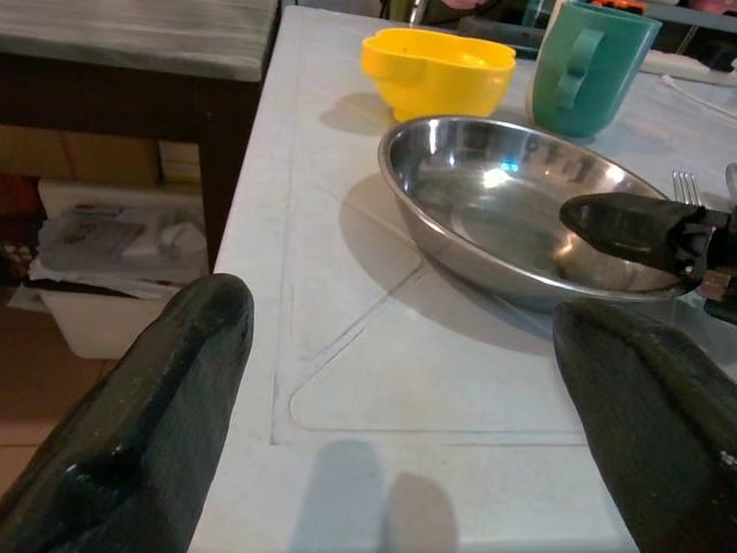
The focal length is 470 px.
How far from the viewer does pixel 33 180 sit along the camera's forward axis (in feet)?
3.073

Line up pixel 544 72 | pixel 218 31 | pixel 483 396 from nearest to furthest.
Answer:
pixel 483 396 < pixel 544 72 < pixel 218 31

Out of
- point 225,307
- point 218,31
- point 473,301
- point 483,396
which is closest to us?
point 225,307

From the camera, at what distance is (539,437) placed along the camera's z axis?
15.5cm

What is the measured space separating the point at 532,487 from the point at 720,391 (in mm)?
90

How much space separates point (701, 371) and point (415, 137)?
221 mm

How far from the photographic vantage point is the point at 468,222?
265 mm

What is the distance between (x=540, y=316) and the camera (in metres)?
0.203

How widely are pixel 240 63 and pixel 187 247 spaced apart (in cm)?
52.0

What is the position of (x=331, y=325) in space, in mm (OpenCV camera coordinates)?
(-16, 19, 183)

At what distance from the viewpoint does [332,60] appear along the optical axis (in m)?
0.458

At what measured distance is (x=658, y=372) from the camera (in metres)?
0.069

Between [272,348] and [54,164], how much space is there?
97.9cm

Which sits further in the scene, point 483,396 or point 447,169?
point 447,169

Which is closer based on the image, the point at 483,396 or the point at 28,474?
the point at 28,474

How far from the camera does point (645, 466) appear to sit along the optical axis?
71 millimetres

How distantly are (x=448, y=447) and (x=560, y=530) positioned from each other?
0.037m

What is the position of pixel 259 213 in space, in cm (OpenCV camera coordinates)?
(-5.7, -3.2, 23.6)

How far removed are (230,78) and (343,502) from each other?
0.415m

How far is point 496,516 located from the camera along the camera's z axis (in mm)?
132

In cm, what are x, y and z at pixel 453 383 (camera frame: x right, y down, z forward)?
(2.9, 3.8, 16.9)

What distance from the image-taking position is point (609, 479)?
0.081m

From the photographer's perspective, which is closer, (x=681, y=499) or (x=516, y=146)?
(x=681, y=499)
